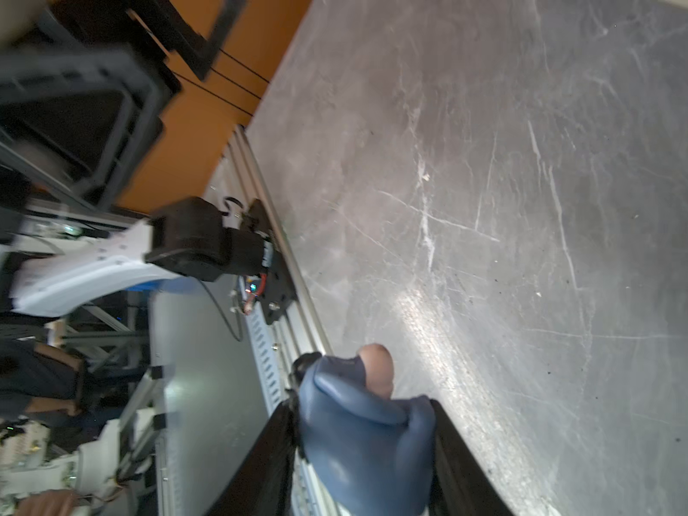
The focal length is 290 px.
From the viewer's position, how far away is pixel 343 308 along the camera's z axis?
33.1 centimetres

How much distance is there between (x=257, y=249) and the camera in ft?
1.398

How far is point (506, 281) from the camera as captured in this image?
214 mm

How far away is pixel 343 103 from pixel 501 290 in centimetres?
29.5

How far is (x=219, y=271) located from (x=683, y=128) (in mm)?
435

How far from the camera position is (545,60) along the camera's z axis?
21.3 centimetres

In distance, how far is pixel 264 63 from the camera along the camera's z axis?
0.554 meters

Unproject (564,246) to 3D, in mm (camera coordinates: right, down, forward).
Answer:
(152, -8, 190)

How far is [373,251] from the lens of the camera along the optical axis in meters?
0.311

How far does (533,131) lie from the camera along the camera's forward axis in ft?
0.698

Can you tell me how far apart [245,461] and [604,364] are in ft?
0.683

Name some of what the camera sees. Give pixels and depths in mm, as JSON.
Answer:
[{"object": "grey-blue donkey", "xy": [366, 428], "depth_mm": 78}]

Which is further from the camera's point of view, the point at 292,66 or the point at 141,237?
the point at 292,66

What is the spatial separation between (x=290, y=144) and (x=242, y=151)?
166 mm

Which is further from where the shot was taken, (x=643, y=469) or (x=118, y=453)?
(x=118, y=453)

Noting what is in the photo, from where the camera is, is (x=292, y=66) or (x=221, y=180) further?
(x=221, y=180)

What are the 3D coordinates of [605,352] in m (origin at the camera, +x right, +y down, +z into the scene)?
(0.161, 0.054, 0.170)

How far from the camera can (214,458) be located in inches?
19.23
